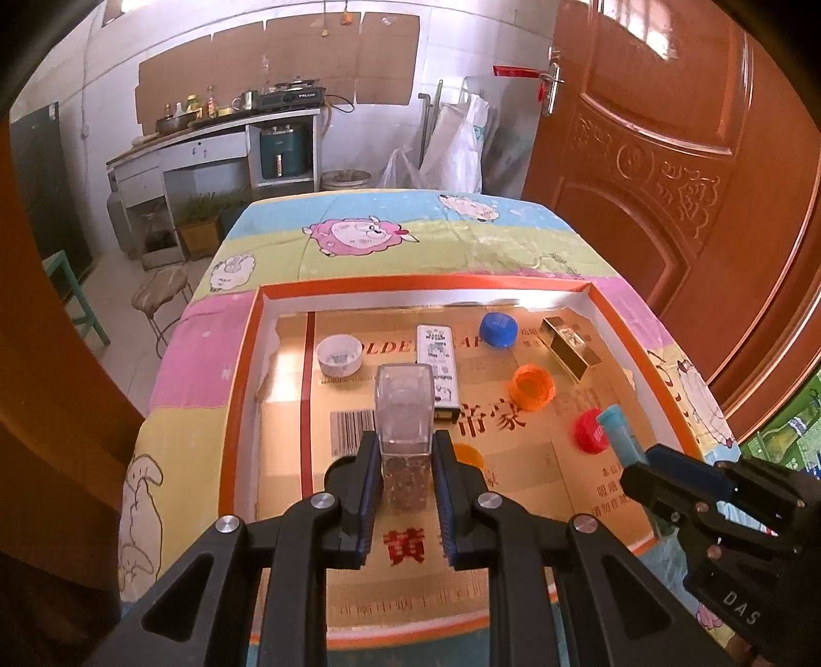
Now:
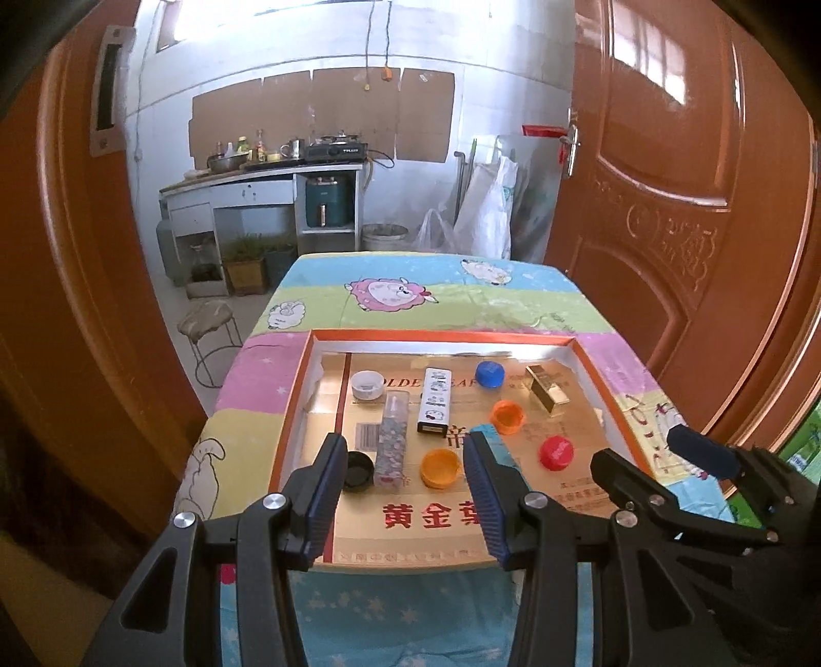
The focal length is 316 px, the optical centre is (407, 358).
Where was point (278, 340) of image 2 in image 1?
[220, 305]
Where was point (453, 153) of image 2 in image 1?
[417, 95]
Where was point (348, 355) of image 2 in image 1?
[310, 316]
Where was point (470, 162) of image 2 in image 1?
[435, 103]
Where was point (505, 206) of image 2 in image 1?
[475, 145]
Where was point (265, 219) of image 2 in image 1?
[218, 177]
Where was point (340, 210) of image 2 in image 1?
[297, 158]
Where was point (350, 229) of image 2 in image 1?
[309, 177]
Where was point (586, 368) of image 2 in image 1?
[608, 319]
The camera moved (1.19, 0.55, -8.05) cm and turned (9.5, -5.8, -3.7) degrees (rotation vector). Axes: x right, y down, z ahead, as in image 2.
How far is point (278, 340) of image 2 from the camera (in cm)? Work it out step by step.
Same point in image 1: (220, 305)
Lens distortion: too large to triangulate
Depth by eye ≈ 34.6 cm
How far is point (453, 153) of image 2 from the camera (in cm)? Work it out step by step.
Same point in image 1: (417, 95)
Lens distortion: too large to triangulate
Depth by eye ≈ 169.8 cm
